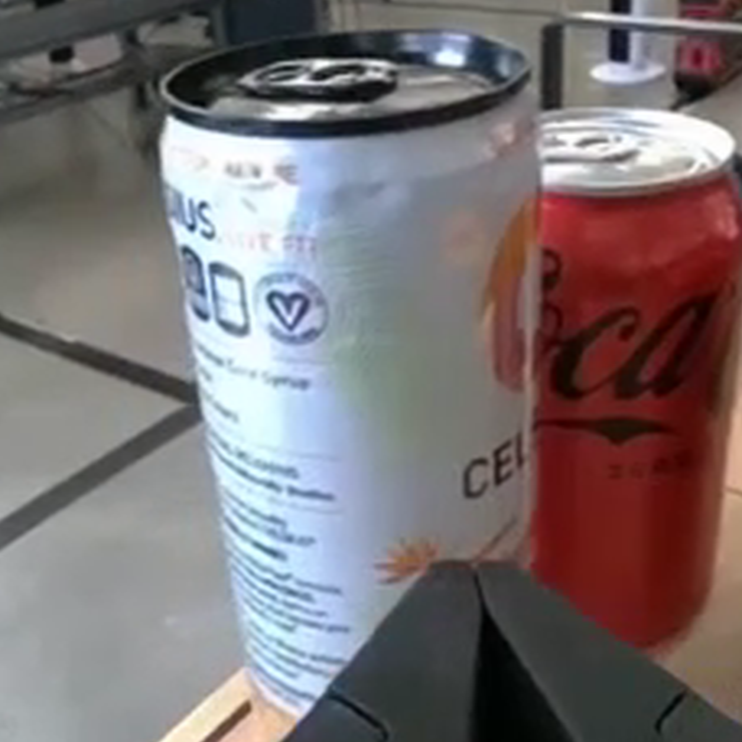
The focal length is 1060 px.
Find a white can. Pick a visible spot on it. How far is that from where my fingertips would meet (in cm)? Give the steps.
Where the fingertips would meet: pixel (478, 614), depth ≈ 11.0 cm
White can: pixel (323, 353), depth ≈ 14.8 cm
Ahead = object depth - fingertip depth = 14.8 - 11.0 = 3.8 cm
Right of the fingertips ≈ -1.8 cm
Down from the fingertips ≈ -3.0 cm
Straight-line distance = √(ahead² + right² + down²) = √(3.8² + (-1.8)² + (-3.0)²) = 5.2 cm
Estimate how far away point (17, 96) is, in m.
3.66
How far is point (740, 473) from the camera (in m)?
0.41
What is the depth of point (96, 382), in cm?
234.6
